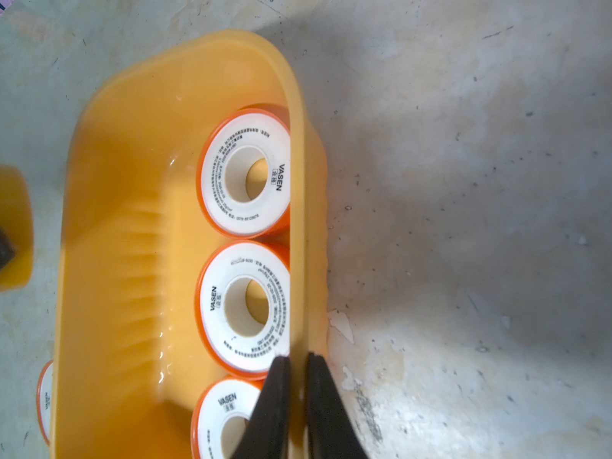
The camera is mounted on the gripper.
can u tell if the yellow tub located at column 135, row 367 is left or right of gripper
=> left
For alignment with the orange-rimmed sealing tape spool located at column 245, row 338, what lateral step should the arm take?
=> left by 23 millimetres
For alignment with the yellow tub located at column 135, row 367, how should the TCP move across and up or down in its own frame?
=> left by 107 millimetres; down by 73 millimetres
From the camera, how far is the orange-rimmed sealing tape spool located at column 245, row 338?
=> approx. 128 millimetres
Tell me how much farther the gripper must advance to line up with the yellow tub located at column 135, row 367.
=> approx. 53 millimetres
